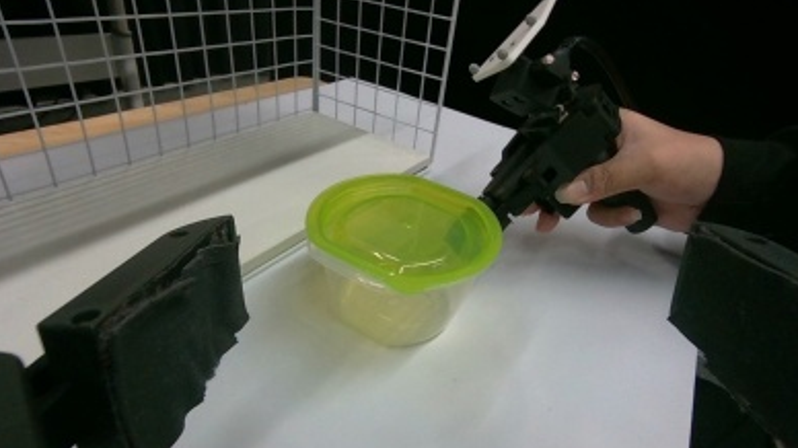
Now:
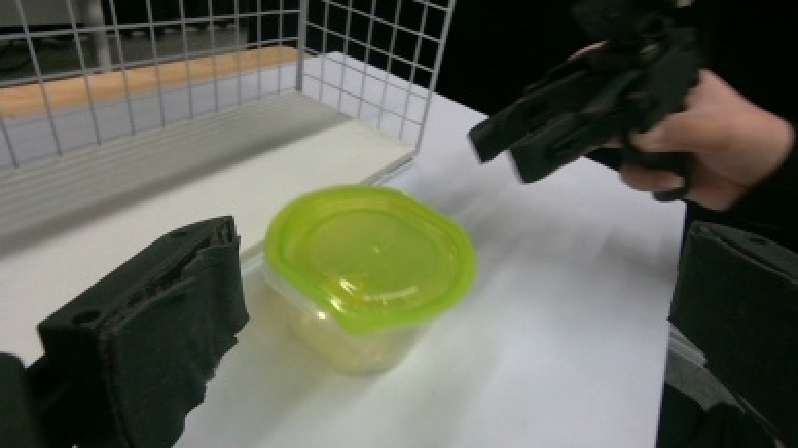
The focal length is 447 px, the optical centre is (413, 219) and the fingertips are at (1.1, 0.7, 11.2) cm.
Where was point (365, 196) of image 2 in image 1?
[390, 183]
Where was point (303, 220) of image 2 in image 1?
[337, 206]
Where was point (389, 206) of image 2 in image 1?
[414, 191]
